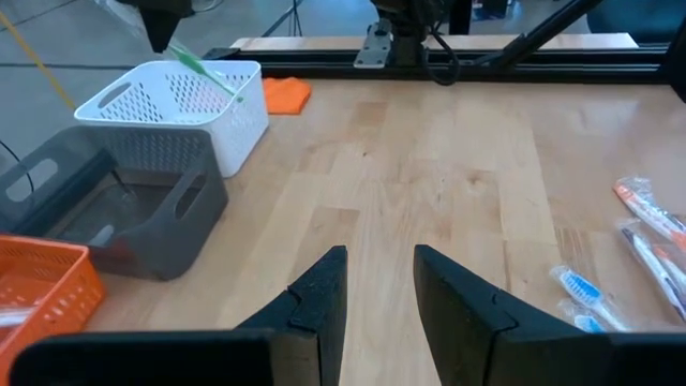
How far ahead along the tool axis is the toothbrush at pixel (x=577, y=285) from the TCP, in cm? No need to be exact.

13 cm

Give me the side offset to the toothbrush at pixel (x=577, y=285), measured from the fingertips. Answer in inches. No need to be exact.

6 in right

